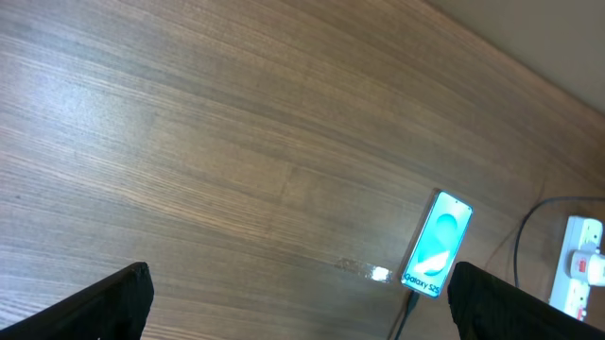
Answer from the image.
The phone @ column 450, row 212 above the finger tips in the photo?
yes
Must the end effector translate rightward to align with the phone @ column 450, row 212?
yes
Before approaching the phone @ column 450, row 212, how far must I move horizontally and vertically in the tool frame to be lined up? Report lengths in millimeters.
right 215 millimeters / down 179 millimeters
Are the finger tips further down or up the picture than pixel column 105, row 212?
down
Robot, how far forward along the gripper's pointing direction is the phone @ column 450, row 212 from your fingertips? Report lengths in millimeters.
around 303 millimeters
